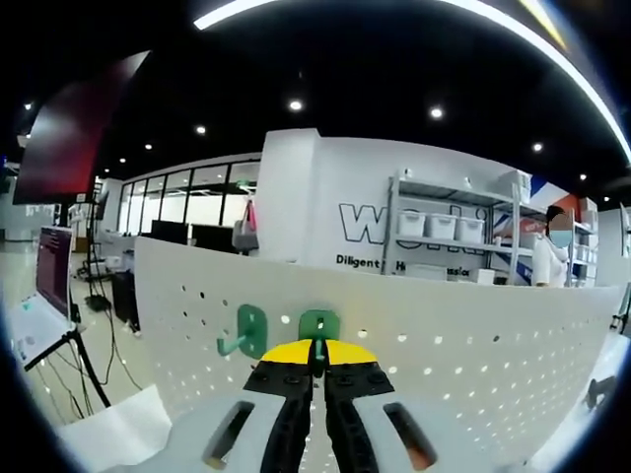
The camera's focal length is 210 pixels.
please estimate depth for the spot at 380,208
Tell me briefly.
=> Around 2.43 m.
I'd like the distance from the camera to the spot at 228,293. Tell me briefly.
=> About 0.14 m.
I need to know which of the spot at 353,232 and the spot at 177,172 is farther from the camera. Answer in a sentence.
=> I'd go with the spot at 177,172.
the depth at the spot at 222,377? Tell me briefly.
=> Estimated at 0.15 m.
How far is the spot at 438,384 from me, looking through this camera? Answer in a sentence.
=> The camera is 0.11 m from the spot at 438,384.
